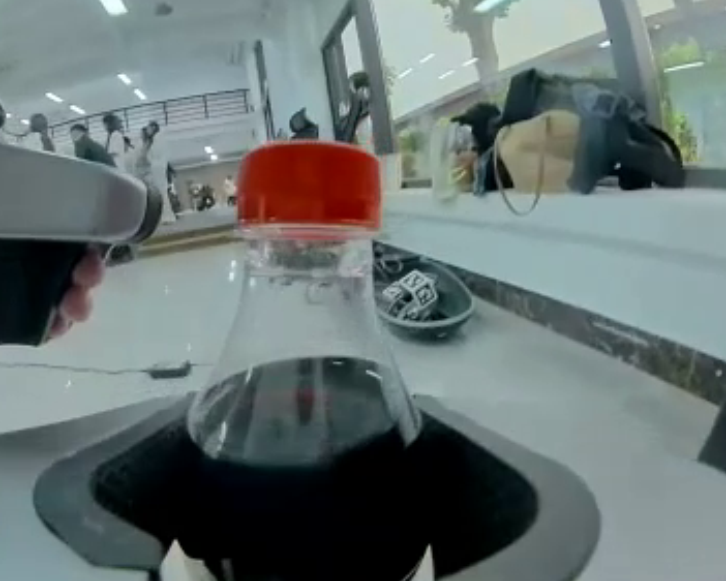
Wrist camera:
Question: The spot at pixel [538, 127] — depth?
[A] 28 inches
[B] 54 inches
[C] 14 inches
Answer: [A]

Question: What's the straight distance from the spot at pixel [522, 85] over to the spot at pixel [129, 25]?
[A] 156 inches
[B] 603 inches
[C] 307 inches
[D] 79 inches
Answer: [A]

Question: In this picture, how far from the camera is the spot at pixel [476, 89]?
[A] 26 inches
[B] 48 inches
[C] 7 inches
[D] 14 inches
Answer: [B]

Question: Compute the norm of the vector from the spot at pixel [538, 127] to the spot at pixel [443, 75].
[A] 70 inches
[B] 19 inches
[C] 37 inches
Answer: [C]

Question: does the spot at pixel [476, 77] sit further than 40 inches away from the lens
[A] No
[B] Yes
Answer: [B]

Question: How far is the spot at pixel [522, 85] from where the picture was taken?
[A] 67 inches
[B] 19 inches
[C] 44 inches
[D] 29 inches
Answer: [D]

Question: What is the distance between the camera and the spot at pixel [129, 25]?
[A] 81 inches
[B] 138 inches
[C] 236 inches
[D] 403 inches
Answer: [A]

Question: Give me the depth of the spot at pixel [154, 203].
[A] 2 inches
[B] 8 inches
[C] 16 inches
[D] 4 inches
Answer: [D]

